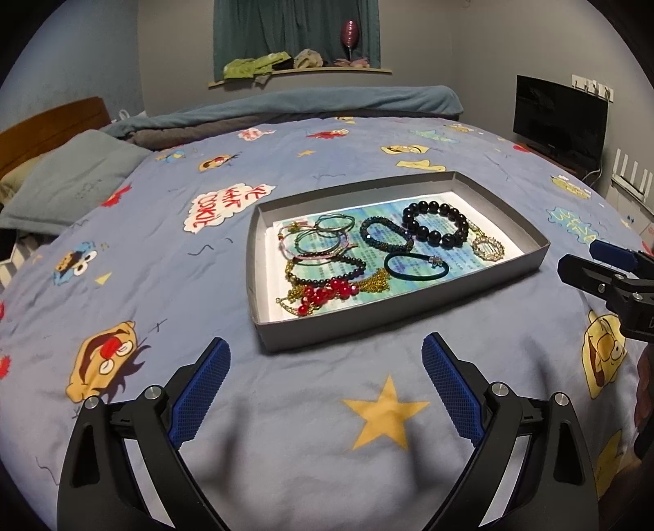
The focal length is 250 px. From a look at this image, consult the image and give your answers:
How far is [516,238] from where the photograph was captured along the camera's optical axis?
23.6 centimetres

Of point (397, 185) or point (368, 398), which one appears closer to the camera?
point (368, 398)

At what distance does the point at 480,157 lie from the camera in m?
0.50

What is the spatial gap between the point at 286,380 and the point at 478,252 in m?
0.23

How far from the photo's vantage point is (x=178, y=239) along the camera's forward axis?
0.30 m

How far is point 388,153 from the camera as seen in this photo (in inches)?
20.34

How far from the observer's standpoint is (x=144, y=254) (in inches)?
11.13

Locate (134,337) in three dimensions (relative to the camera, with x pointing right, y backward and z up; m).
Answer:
(-0.183, -0.182, -0.064)

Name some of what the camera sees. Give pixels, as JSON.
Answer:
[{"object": "tangled chains", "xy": [318, 292]}]

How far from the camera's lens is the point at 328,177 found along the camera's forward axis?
16.25 inches

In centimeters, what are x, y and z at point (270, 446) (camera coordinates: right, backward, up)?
(-3.4, -12.1, -10.5)

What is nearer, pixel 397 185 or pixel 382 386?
pixel 382 386

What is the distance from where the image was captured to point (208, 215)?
34.3 centimetres

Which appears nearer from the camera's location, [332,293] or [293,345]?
[293,345]

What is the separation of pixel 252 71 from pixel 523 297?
7.461 feet

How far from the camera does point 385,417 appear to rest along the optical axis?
13.5cm

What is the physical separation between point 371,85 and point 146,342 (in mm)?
2452

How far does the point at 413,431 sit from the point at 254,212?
10.66 inches
